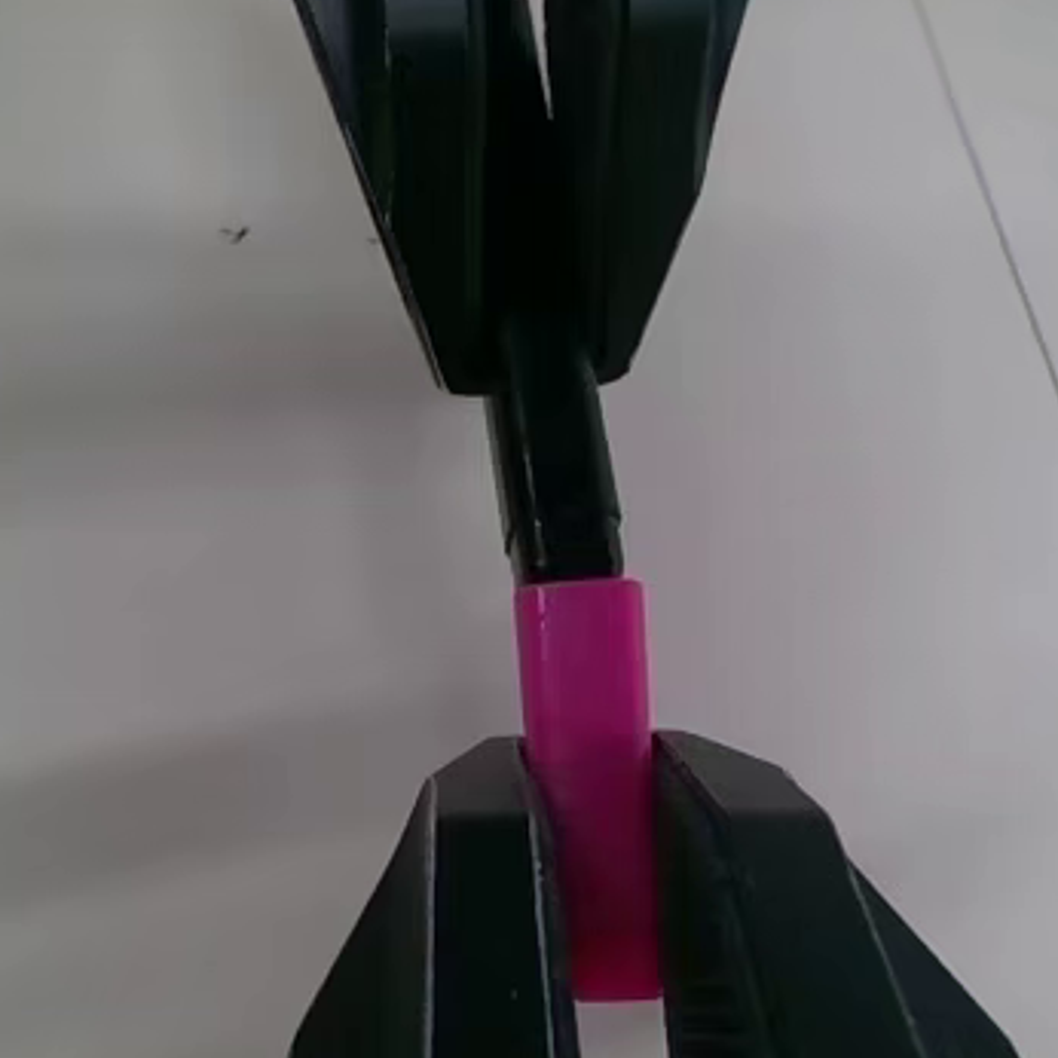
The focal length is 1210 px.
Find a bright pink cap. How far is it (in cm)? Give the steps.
Location: (579, 631)
Opposite edges: (576, 581), (610, 999)
Apparent span = sqrt((610 - 576)^2 + (999 - 581)^2) = 419 px
Physical span: about 3.2 cm
Distance from the camera = focal length * physical span / apparent span = 1210 * 3.2 / 419 = 9.2 cm
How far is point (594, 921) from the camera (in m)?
0.092
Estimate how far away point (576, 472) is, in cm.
9.8
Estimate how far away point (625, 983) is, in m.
0.092
